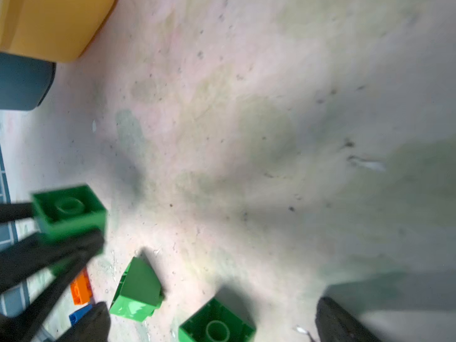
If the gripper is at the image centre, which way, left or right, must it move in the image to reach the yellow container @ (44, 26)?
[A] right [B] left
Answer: [B]
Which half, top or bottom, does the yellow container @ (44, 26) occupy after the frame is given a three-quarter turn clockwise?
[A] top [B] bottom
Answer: [B]
